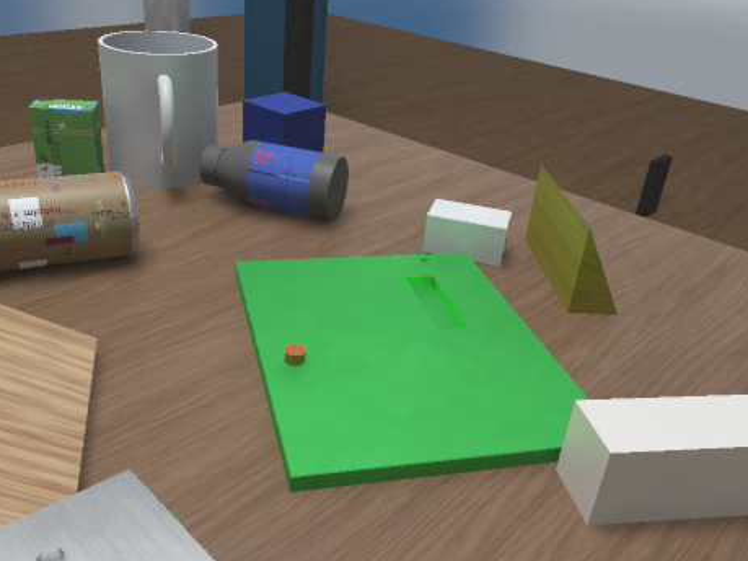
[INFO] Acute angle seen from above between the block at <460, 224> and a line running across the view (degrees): 15
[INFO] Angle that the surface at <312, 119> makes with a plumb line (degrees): 0
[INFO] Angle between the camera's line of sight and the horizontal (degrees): 27
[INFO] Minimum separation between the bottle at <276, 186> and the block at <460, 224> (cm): 7.2
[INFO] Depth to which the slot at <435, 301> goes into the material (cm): 0.7
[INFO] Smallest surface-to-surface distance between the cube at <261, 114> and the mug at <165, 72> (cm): 2.9
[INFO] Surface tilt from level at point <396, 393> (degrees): 0
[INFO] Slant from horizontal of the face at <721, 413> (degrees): 0
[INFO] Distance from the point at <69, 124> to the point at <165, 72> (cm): 8.4
